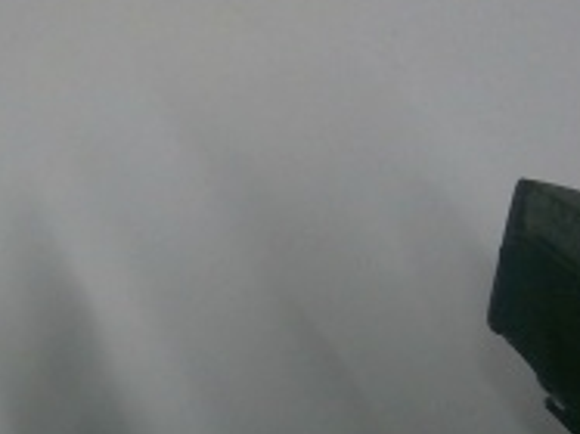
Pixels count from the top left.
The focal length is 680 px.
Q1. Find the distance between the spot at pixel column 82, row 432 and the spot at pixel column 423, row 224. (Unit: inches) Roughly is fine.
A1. 3 inches.

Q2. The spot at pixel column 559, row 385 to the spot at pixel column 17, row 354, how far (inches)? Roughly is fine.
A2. 4 inches.

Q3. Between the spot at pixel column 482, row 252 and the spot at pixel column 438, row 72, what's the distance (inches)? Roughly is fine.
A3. 2 inches.

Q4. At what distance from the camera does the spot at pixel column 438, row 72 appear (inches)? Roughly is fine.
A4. 7 inches.

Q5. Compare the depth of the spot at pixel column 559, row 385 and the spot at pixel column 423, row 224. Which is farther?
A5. The spot at pixel column 423, row 224.

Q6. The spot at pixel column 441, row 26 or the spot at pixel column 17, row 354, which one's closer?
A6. The spot at pixel column 17, row 354.

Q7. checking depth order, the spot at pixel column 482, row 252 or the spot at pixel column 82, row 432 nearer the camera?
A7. The spot at pixel column 82, row 432.

